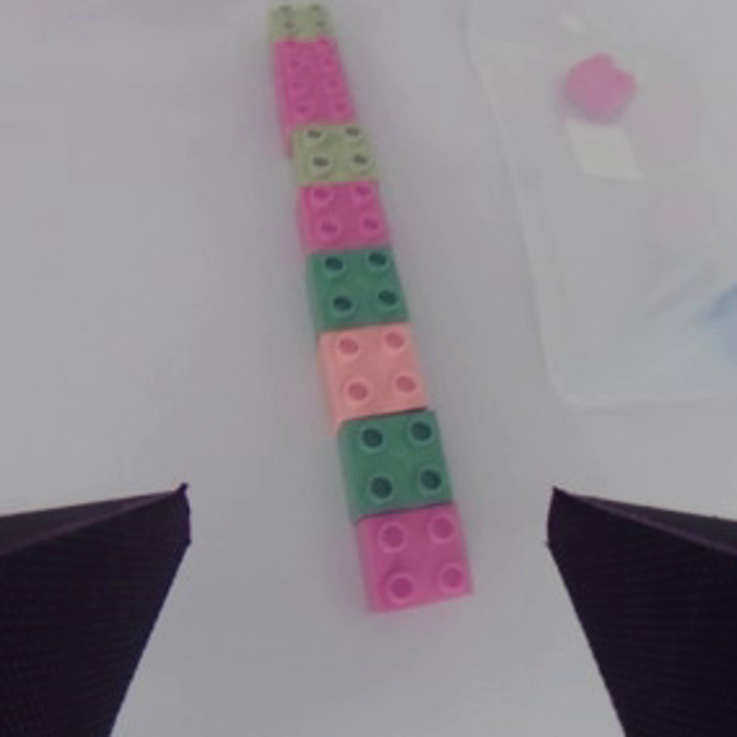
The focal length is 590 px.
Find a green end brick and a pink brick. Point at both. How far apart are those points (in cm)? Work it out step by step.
Green end brick: at (395, 478), depth ≈ 18.5 cm
Pink brick: at (413, 556), depth ≈ 17.6 cm
Offset across the image ≈ 2.4 cm
Depth offset = 18.5 − 17.6 = 0.9 cm
Distance = √(offset across the image² + depth offset²) = √(2.4² + 0.9²) = 2.6 cm
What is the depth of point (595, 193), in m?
0.276
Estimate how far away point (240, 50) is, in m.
0.280
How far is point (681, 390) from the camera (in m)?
0.239
